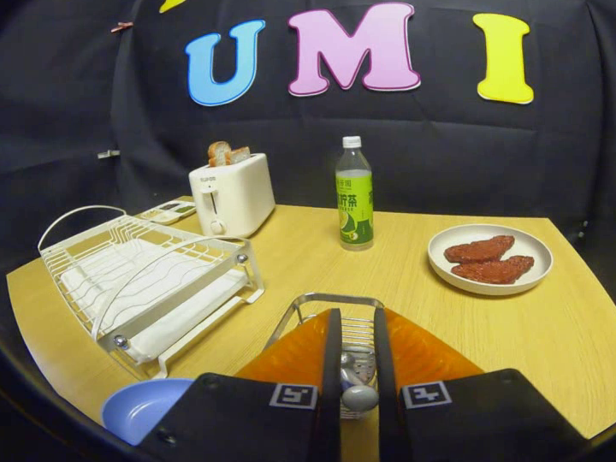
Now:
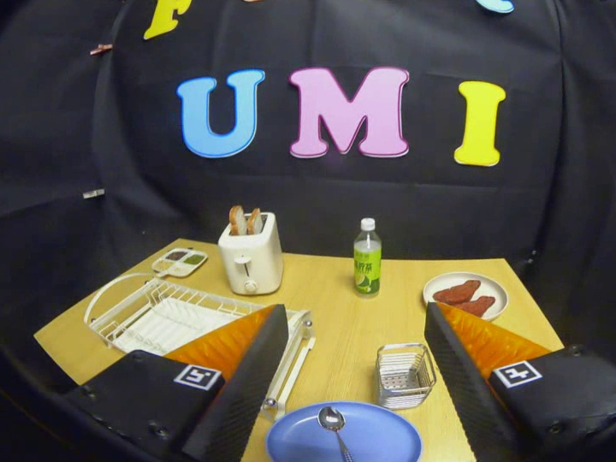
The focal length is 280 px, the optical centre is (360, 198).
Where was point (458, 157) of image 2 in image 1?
[482, 92]
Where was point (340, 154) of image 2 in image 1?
[343, 90]
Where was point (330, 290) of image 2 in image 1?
[313, 239]
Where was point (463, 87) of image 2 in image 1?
[477, 19]
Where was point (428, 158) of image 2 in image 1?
[445, 93]
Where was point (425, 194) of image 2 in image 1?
[446, 136]
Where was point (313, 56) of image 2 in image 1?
[312, 2]
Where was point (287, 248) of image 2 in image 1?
[284, 199]
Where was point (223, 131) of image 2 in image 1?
[225, 79]
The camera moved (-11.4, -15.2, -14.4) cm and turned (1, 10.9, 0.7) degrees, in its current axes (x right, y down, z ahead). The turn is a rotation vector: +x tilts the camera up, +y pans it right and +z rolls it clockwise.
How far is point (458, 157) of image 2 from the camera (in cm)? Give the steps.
Match in image 1: (482, 92)
Lens distortion: too large to triangulate
Estimated depth ≈ 79.9 cm
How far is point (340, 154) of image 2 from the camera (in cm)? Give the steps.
Match in image 1: (343, 90)
Lens distortion: too large to triangulate
Estimated depth ≈ 79.2 cm
